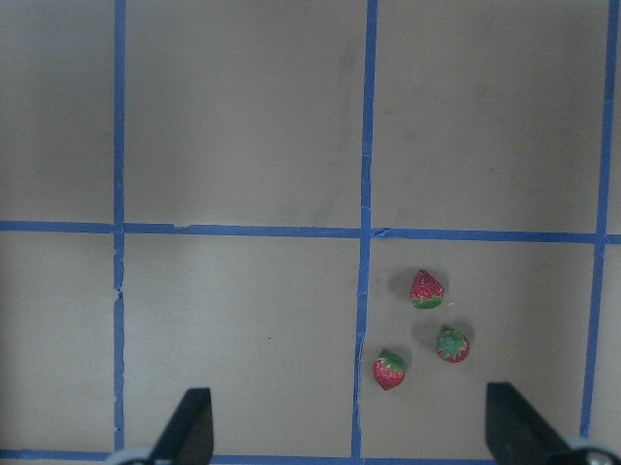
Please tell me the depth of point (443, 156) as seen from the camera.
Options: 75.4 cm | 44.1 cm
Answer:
44.1 cm
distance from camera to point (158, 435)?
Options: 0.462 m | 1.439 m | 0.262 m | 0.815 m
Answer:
0.462 m
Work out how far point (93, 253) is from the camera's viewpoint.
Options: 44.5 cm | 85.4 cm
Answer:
44.5 cm
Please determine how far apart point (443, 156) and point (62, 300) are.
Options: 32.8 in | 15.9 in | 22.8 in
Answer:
15.9 in
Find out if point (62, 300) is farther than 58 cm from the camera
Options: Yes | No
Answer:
No
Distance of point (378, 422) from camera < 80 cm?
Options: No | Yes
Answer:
Yes
